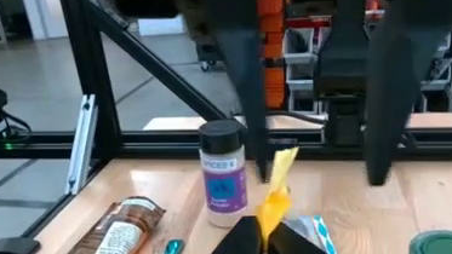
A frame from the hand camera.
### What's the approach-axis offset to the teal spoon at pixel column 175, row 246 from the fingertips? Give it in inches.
About 10.0 inches.

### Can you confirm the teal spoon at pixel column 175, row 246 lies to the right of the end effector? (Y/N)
N.

